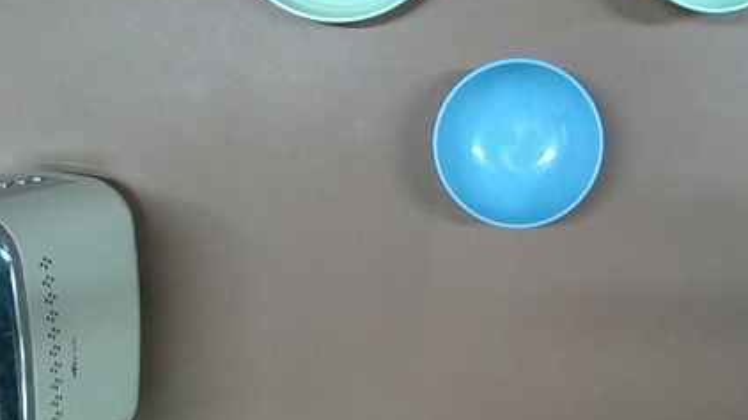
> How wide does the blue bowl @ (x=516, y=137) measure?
Roughly 5.3 in
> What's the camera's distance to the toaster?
Roughly 18.2 in
